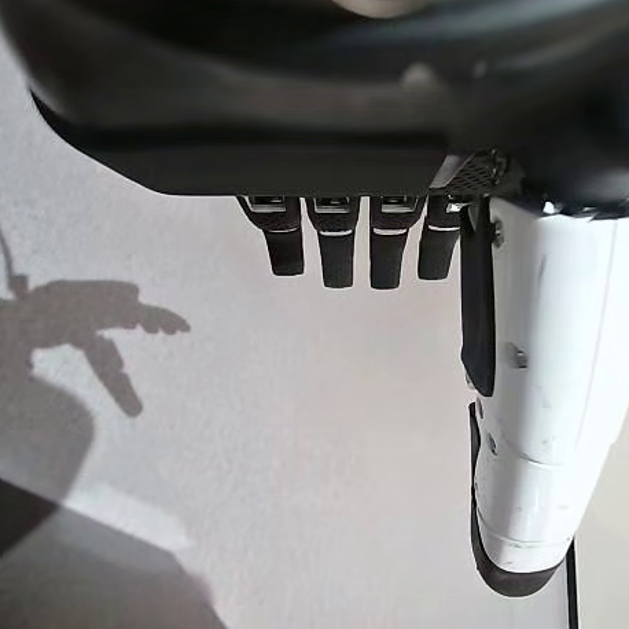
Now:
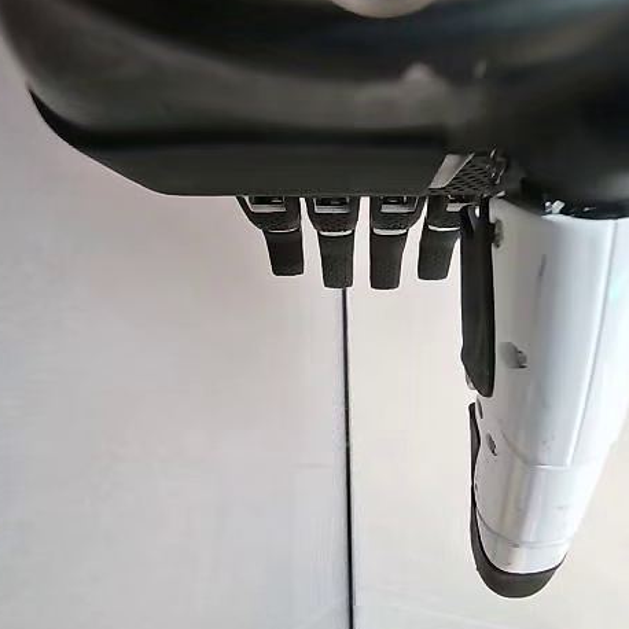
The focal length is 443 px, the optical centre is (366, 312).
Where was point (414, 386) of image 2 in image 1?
out of view
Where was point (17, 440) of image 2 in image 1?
[284, 448]
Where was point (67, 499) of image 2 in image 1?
[319, 502]
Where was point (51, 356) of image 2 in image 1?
[306, 375]
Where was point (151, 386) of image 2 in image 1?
[380, 402]
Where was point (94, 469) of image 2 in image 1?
[337, 476]
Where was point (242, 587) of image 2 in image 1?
[459, 604]
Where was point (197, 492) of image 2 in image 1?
[418, 505]
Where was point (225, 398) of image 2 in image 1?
[442, 415]
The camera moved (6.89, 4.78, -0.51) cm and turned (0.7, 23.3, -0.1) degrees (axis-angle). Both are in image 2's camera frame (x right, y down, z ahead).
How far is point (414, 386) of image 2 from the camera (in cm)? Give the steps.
In image 1: out of view, so can't triangulate
Depth by eye ≈ 135.7 cm
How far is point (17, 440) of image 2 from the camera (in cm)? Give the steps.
In image 1: (284, 448)
Lens distortion: small
Corrected for the turn = (284, 448) rotated by (-0.7, -23.3, 0.1) degrees = (68, 479)
Disparity in x = 68 - 17 = 51 px
Pixels from centre = 68 - 366 = -298 px
Depth = (focal length × move right - pixels from centre × move ahead) / disparity = (443 × 6.89 - (-298) × (-0.51)) / 51 = (3052.27 - 151.98) / 51 = 2900.29 / 51 = 56.9 cm
